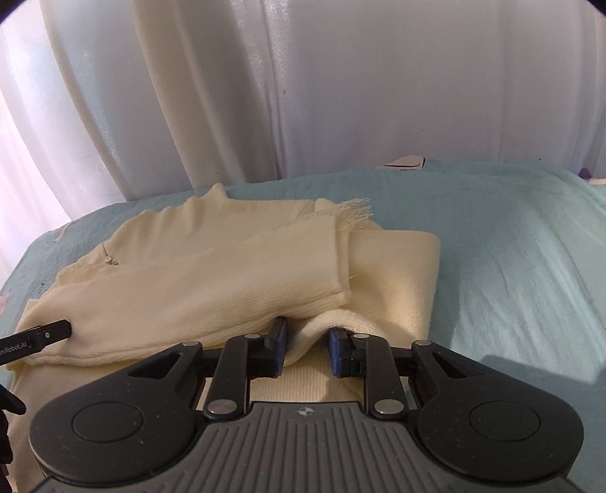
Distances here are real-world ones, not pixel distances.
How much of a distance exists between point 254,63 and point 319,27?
90 mm

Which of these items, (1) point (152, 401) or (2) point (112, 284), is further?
(2) point (112, 284)

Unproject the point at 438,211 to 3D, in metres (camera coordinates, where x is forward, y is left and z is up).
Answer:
(0.217, -0.109, 0.038)

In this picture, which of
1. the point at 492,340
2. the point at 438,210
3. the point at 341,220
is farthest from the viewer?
the point at 438,210

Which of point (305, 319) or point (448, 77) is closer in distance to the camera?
point (305, 319)

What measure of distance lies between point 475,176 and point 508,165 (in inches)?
2.36

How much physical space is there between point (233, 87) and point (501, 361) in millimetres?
372

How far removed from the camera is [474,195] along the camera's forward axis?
221mm

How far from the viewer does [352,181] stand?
0.275 m

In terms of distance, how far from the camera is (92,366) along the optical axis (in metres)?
0.155

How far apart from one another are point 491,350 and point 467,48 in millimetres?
337

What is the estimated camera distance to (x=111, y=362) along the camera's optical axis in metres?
0.152

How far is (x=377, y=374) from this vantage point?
0.230ft

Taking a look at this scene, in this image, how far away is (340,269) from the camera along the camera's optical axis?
0.152m

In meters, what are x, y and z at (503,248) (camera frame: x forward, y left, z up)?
(0.173, -0.145, 0.007)

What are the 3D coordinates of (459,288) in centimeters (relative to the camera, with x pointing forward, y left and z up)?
(16.2, -9.7, -1.9)

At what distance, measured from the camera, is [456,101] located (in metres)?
0.292

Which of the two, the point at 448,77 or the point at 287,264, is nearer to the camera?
the point at 287,264

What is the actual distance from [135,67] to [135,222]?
21.2cm

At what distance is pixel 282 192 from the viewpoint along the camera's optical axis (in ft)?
0.933

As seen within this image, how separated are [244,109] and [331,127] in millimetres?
116

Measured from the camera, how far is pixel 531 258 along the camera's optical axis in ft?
0.524

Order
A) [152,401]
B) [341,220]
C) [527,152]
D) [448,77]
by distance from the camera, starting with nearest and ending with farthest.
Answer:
[152,401] < [341,220] < [448,77] < [527,152]
